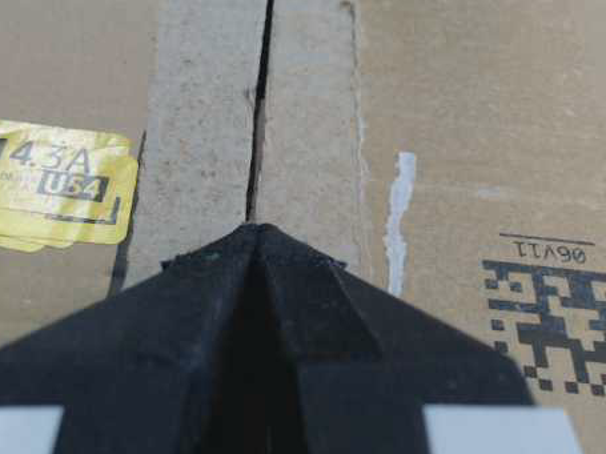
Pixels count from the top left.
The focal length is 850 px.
* **estimated 3D distance, point <105, 193> to point <550, 368>:** 10 cm
* **camera range to point <71, 212>:** 18 cm
* **pixel of the square printed code:** <565, 324>
